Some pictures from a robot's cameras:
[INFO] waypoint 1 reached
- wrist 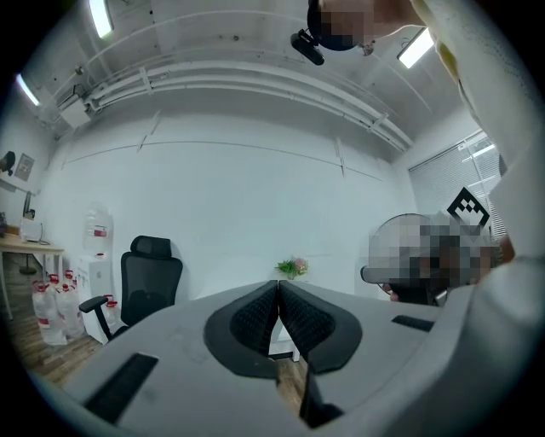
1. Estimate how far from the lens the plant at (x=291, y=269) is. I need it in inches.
The plant at (x=291, y=269) has a depth from the camera of 37.0in.
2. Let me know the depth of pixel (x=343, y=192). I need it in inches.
The image puts pixel (x=343, y=192) at a depth of 54.1in.
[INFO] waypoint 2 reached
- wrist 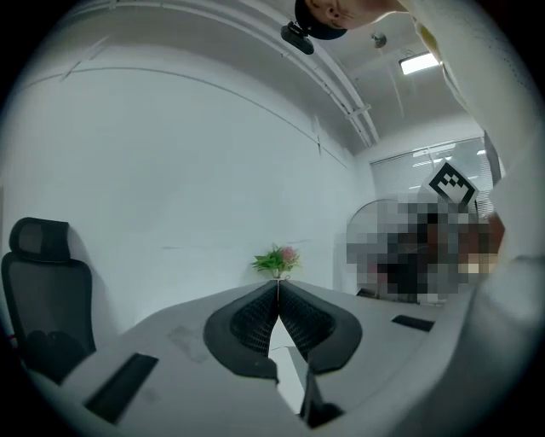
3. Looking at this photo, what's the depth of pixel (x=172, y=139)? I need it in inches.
Pixel (x=172, y=139) lies at roughly 18.8in from the camera.
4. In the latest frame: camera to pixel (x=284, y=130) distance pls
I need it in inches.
Pixel (x=284, y=130) has a depth from the camera of 39.4in.
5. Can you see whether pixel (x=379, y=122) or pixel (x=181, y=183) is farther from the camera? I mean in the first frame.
Of pixel (x=379, y=122) and pixel (x=181, y=183), the one farther from the camera is pixel (x=379, y=122).
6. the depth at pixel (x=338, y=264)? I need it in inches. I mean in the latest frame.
Seen from the camera, pixel (x=338, y=264) lies at a depth of 50.8in.
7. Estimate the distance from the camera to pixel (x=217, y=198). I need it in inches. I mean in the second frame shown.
The depth of pixel (x=217, y=198) is 24.1in.
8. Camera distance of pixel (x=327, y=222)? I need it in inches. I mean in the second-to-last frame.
Pixel (x=327, y=222) lies at roughly 48.9in from the camera.
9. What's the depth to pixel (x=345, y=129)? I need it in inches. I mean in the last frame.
From where the picture was taken, pixel (x=345, y=129) is about 81.6in away.
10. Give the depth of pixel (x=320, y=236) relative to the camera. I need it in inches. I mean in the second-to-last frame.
Pixel (x=320, y=236) has a depth from the camera of 46.9in.
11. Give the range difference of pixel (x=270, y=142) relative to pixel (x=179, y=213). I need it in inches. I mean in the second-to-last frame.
The camera's distance to pixel (x=270, y=142) is greater than its distance to pixel (x=179, y=213) by 13.9in.
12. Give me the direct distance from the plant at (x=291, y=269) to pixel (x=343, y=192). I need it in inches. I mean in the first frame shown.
From the plant at (x=291, y=269) to pixel (x=343, y=192) it is 41.4in.
